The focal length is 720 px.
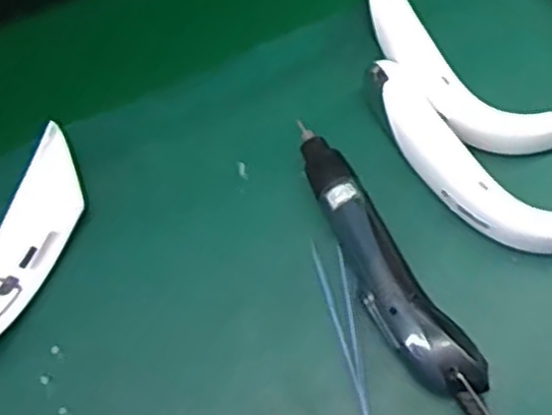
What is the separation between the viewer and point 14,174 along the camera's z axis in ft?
1.865

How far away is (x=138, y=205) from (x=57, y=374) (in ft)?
0.414

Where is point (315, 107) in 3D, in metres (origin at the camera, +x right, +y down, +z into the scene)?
(0.033, -0.082, 0.585)

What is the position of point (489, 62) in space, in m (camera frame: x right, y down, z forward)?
(0.191, -0.129, 0.622)

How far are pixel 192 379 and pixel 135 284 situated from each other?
8.1 cm

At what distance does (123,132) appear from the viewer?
0.591 metres

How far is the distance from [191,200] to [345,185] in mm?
125

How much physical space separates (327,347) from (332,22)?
0.272 meters

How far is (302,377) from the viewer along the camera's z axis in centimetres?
49.7

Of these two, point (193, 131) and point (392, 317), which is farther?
point (193, 131)

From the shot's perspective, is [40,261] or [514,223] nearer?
[514,223]

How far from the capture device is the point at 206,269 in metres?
0.541

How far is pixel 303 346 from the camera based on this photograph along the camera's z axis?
50.4 cm

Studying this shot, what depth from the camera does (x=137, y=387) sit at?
0.513 meters

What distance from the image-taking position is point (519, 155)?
1.753ft

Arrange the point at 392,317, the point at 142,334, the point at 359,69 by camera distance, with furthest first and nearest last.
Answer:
1. the point at 359,69
2. the point at 142,334
3. the point at 392,317

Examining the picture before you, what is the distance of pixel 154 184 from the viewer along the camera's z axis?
57.3 cm

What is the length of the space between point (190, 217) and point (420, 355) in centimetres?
20.1

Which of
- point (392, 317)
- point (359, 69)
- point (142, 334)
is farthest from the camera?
point (359, 69)

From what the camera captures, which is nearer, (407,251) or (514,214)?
(514,214)

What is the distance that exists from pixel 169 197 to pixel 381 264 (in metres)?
0.175

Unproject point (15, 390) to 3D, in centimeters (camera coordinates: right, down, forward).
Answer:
(-16.7, 11.6, 51.9)

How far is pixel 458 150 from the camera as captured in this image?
0.498 m
